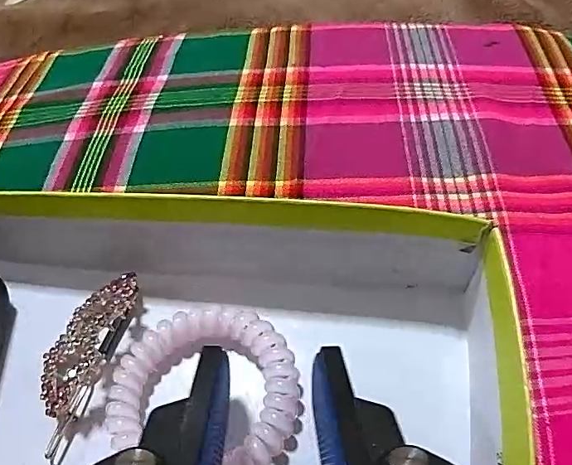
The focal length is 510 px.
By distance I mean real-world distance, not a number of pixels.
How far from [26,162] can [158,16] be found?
25.8cm

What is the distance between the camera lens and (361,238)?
0.136m

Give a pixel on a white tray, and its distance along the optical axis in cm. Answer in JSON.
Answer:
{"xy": [188, 210], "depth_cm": 14.1}

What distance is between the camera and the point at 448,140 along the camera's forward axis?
19.3 cm

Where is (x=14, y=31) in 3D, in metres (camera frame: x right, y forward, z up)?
(-0.268, 0.428, 0.201)

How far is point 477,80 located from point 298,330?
14.9 cm

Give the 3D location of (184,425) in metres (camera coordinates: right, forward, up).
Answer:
(-0.019, 0.090, -0.037)

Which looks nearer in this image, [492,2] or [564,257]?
[564,257]

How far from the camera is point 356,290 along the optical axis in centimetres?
14.7

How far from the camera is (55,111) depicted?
230 millimetres

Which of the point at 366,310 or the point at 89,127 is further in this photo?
the point at 89,127

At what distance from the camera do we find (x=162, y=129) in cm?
21.0

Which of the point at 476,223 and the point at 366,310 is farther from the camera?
the point at 366,310

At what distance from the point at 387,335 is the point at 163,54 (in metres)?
0.187

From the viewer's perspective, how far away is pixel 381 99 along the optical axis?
0.212 m

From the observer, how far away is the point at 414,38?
0.242 meters

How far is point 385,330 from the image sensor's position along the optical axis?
0.471 feet
